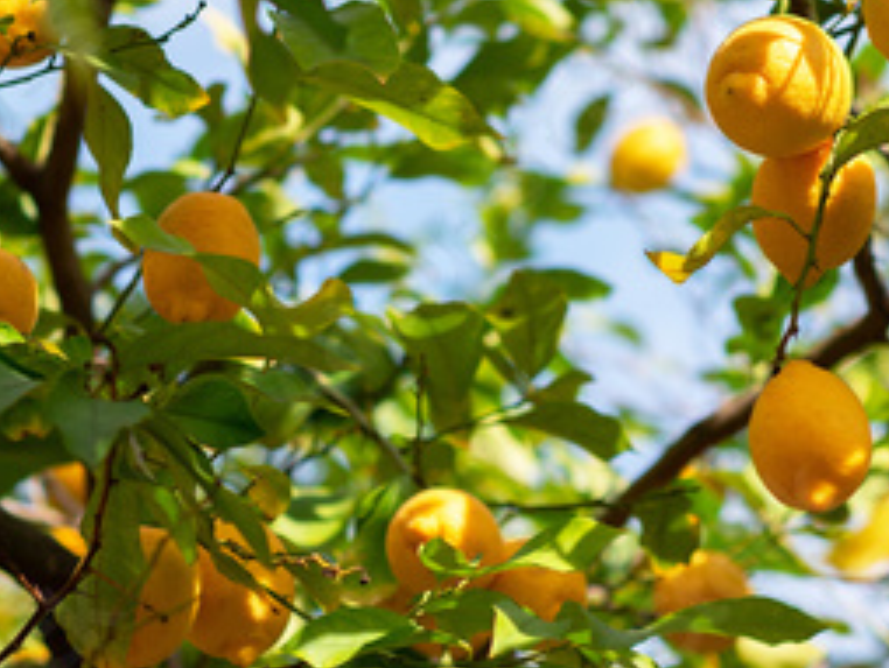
Is the ripe lemon @ (778, 85)'s width bigger than 3 cm? Reply YES or NO.
YES
